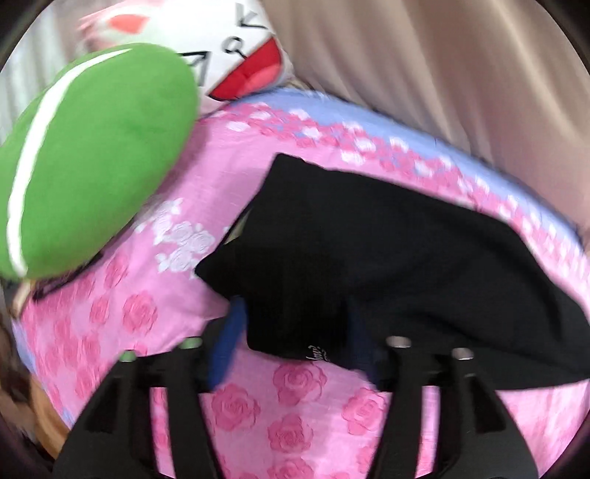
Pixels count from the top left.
Please compute the straight-line distance between the spot at pixel x=184, y=139 and the pink rose-print bedsheet located at x=258, y=412.
Answer:
About 27.9 cm
Estimate how far the black pants located at x=387, y=258 lies from the spot at pixel x=222, y=193 in the physical scene.
Answer:
About 19.0 cm
Range to the spot at pixel x=133, y=336?
Answer:
About 14.8 cm
Judging from the image, how far is the spot at pixel x=439, y=272 from the spot at pixel x=151, y=312?
Answer:
About 27.2 cm
